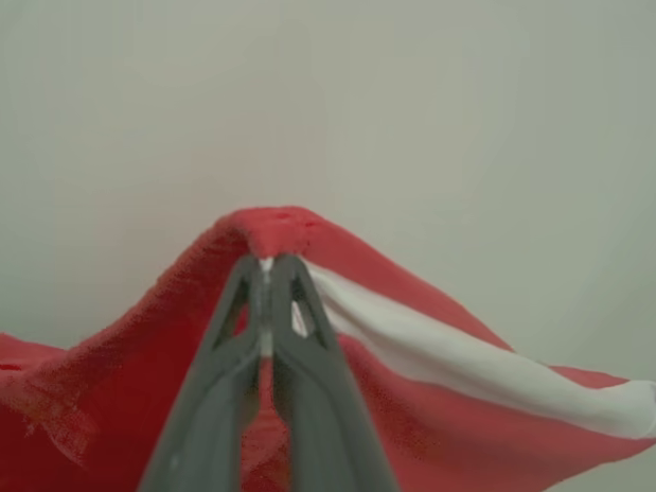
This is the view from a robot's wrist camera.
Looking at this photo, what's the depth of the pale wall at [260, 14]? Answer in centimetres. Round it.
Close to 36 centimetres.
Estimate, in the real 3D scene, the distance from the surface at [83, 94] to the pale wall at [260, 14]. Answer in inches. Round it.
Just about 5 inches.
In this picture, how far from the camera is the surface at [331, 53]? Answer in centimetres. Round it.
That's 39 centimetres.
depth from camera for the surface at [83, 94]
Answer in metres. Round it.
The depth is 0.32 metres.
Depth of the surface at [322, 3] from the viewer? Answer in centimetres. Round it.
Estimated at 37 centimetres.
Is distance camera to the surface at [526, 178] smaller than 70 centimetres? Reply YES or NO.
YES
